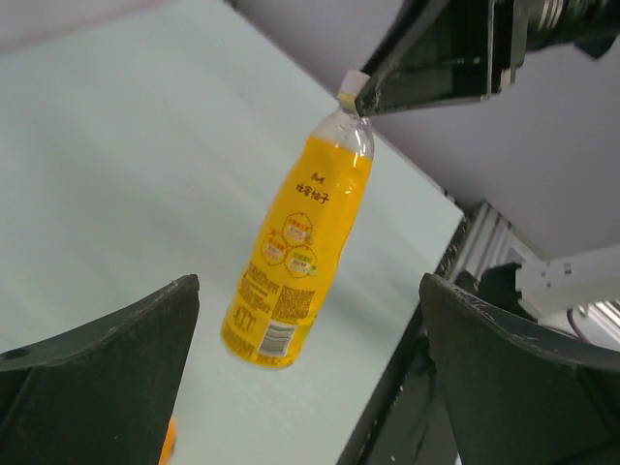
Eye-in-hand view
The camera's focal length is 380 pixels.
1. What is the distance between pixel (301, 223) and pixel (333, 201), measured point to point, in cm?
It comes to 2.6 centimeters.
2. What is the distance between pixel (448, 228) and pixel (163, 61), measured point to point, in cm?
It comes to 59.9 centimeters.
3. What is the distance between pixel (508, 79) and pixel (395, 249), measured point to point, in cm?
It comes to 44.4 centimeters.
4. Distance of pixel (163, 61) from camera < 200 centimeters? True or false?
True.
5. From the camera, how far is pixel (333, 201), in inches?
I'd say 9.9 inches.
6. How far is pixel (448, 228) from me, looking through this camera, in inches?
Looks like 29.2 inches.
